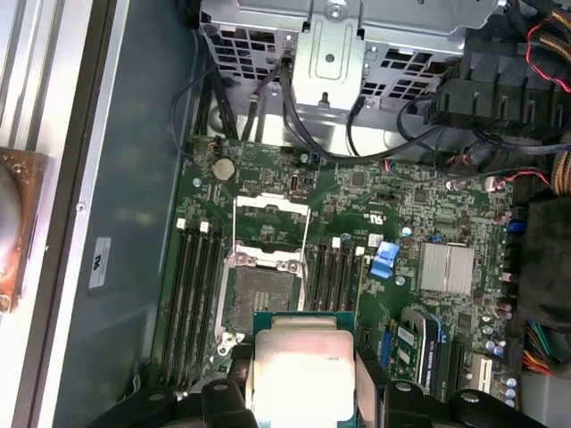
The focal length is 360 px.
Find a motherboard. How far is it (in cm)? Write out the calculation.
Location: (280, 229)
Endpoints: (166, 259), (502, 279)
Apparent size = sqrt((502 - 166)^2 + (279 - 259)^2) = 337 px
Physical size ≈ 30.3 cm
Depth = focal length * physical size / apparent size = 360 * 30.3 / 337 = 32.4 cm
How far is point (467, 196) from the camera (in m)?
0.322
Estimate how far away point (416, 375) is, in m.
0.243
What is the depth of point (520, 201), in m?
0.310
